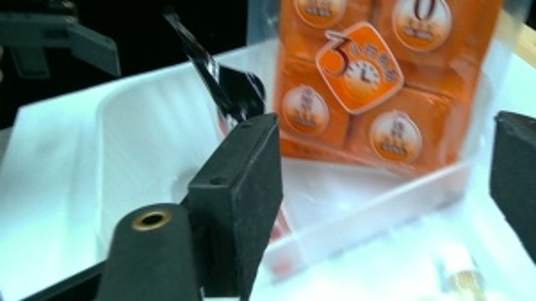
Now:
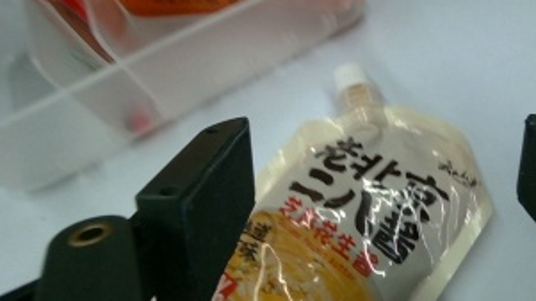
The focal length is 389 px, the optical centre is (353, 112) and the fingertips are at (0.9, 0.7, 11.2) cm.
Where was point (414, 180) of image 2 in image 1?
out of view
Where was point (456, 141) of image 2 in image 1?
out of view
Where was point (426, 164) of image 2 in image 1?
out of view
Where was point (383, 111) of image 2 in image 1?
[485, 295]
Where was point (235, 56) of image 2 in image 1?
[366, 223]
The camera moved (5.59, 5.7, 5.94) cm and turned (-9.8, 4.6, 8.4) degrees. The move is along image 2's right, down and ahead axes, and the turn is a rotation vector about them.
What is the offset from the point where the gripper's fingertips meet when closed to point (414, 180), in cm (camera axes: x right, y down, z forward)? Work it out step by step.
In image 1: out of view, so can't triangulate
Depth ~ 15.6 cm
Right of the camera = (x - centre x) * depth / focal length = (414 - 353) * 15.6 / 389 = 2.4 cm
Down from the camera = (y - centre y) * depth / focal length = (180 - 112) * 15.6 / 389 = 2.7 cm
From the fingertips = (right, down, depth) - fingertips = (2.4, 2.7, 15.6) - (0.9, 0.7, 11.2) = (1.5, 2.0, 4.4) cm
Between the fingers? no
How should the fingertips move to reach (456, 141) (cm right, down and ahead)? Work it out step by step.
In image 1: out of view, so can't triangulate
Depth ~ 17.3 cm
Right of the camera = (x - centre x) * depth / focal length = (456 - 353) * 17.3 / 389 = 4.6 cm
Down from the camera = (y - centre y) * depth / focal length = (141 - 112) * 17.3 / 389 = 1.3 cm
From the fingertips = (right, down, depth) - fingertips = (4.6, 1.3, 17.3) - (0.9, 0.7, 11.2) = (3.7, 0.6, 6.1) cm
Between the fingers? no
